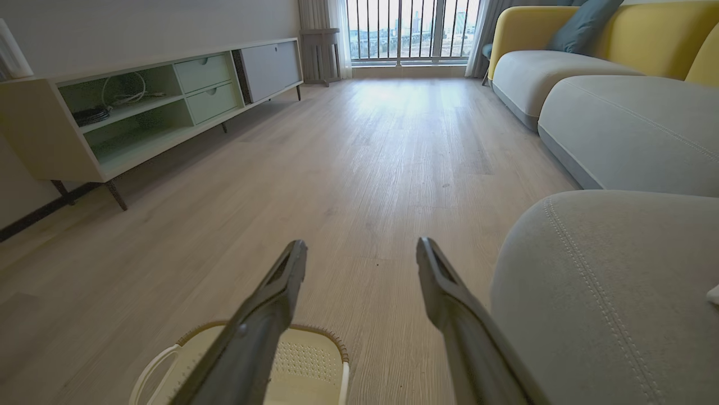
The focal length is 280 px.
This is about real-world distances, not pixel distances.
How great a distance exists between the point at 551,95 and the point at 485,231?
0.917 metres

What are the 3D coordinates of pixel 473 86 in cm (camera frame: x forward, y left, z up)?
(284.2, -118.9, 118.7)

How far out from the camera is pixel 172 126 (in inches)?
58.87

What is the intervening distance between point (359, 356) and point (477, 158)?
112.3cm

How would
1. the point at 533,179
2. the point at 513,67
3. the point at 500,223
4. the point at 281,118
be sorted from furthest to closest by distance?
1. the point at 281,118
2. the point at 513,67
3. the point at 533,179
4. the point at 500,223

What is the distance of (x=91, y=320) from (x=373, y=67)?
359.1cm

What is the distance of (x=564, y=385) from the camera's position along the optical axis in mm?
270

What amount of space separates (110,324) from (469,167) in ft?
4.576

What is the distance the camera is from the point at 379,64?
357.1 cm

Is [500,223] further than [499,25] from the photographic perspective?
No

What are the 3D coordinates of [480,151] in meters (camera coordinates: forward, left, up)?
(1.446, -0.638, 0.265)

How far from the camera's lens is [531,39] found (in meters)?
2.299

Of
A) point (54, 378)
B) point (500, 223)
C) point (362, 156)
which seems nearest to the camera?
point (54, 378)

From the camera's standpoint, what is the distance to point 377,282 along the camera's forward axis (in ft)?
2.485

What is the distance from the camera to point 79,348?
634 mm

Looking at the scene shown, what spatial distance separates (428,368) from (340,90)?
116.43 inches

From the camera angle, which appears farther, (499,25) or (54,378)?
(499,25)

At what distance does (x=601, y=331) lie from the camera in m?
0.253

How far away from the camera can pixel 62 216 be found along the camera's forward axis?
1.166 meters

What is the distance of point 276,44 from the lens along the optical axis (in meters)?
2.143

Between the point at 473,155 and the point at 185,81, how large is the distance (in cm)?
150.3

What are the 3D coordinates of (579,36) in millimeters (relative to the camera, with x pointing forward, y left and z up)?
(1880, -1553, 1156)
